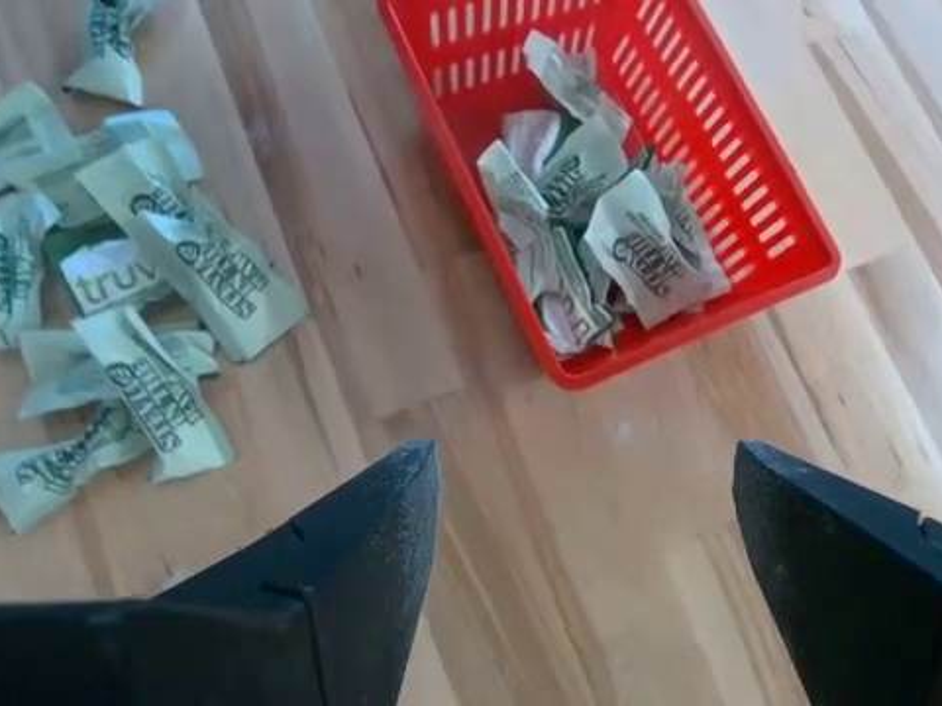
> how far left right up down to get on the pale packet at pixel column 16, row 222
left by 0.194m and up by 0.021m
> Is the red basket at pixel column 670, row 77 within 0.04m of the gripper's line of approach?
no
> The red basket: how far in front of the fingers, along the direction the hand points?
0.184m
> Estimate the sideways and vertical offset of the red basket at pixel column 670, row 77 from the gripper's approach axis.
right by 0.044m and up by 0.071m
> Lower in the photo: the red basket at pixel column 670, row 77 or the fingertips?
the fingertips
